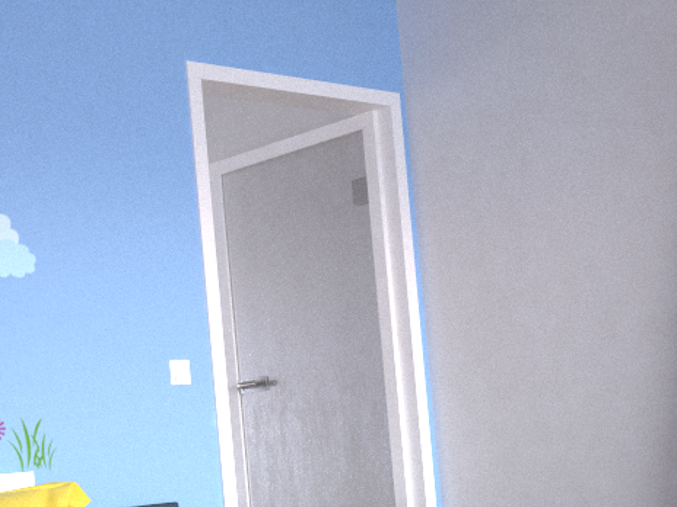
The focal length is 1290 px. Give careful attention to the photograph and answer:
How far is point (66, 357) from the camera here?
3868 mm

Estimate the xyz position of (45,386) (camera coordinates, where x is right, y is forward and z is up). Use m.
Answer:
(-0.87, 3.80, -0.39)

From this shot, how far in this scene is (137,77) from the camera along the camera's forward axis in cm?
425

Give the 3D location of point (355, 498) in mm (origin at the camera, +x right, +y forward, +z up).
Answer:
(72, 5076, -968)

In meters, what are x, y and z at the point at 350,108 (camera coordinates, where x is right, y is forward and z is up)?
(0.04, 5.05, 0.54)

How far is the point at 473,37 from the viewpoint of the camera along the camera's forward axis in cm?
493

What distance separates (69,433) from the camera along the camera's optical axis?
383 centimetres

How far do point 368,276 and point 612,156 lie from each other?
3.49ft

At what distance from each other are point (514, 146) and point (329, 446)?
4.51 ft

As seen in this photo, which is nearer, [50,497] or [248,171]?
[50,497]

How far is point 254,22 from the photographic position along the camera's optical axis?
4.66m

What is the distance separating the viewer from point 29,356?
378 centimetres

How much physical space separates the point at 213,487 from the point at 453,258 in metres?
1.35

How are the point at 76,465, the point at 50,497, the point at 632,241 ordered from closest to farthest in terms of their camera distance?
the point at 50,497 < the point at 76,465 < the point at 632,241

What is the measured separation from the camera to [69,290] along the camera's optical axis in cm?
392

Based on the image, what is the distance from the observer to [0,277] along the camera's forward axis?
376cm

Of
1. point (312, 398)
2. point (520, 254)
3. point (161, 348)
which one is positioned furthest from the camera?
point (312, 398)

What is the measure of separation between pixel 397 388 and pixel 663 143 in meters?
1.31

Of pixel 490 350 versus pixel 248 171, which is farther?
pixel 248 171

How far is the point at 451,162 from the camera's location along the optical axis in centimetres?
498

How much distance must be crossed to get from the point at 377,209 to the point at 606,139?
3.10 ft

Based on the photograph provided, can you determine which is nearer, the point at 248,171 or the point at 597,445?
the point at 597,445

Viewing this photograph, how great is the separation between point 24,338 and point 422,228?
1.82m
